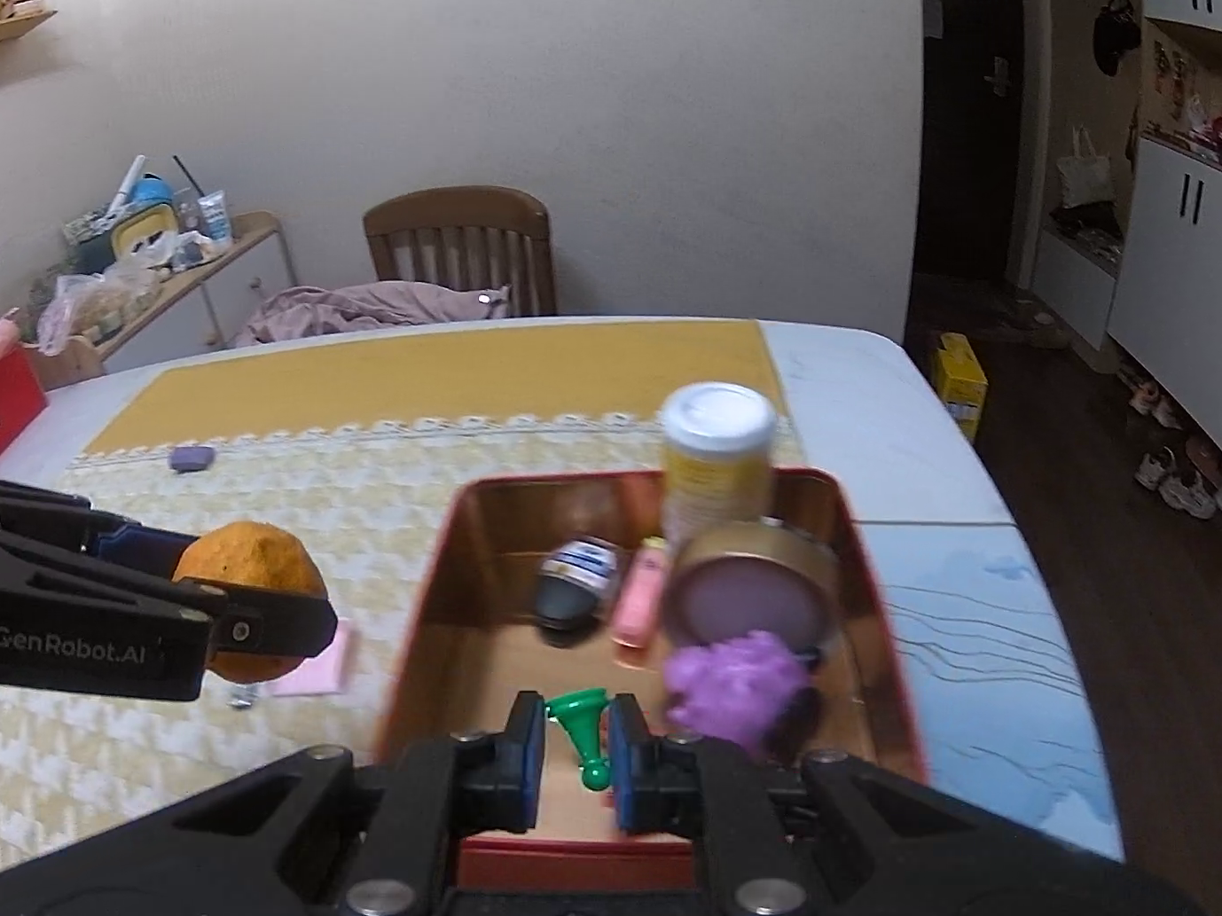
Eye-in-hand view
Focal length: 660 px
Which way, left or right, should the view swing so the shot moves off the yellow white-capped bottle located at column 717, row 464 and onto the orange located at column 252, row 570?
left
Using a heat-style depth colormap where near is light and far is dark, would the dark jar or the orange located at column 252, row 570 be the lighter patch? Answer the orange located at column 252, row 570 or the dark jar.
the orange
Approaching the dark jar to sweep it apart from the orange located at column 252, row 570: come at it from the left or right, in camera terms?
left
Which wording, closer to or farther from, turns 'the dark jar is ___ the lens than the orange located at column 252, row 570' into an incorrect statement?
closer to
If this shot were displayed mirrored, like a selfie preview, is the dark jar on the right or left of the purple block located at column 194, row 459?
left
